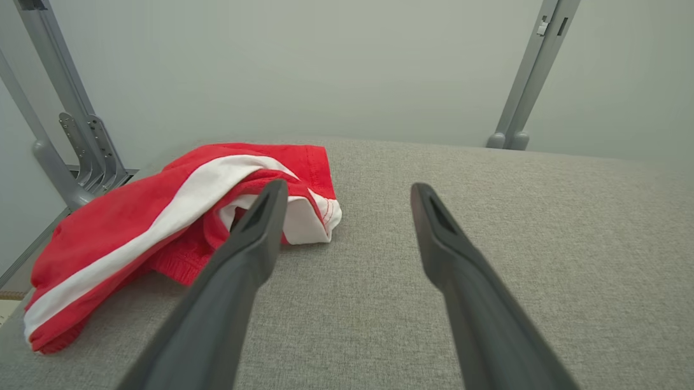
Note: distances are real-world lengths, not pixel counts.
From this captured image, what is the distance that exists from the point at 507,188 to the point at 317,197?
221 millimetres

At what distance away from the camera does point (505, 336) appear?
6.4 cm

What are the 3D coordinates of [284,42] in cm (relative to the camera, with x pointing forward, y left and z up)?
(53.5, 11.1, 27.1)

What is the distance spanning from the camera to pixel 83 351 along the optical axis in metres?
0.198

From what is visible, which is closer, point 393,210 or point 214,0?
point 393,210

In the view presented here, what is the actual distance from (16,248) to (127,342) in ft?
1.853

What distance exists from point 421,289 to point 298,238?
0.334 ft

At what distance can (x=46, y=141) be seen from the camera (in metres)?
0.558

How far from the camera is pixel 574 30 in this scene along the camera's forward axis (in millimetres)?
535

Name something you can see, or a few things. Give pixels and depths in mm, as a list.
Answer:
- shorts (142,224): 192 mm

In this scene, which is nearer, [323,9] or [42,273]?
[42,273]

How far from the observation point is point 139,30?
0.504 metres

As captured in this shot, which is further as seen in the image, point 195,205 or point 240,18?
point 240,18

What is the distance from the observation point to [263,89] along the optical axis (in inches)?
23.35

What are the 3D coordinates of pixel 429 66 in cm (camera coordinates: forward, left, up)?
(57.7, -15.5, 24.3)

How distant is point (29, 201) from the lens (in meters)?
0.548

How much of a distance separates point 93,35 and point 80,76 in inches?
3.80

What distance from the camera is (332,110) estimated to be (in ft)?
2.072
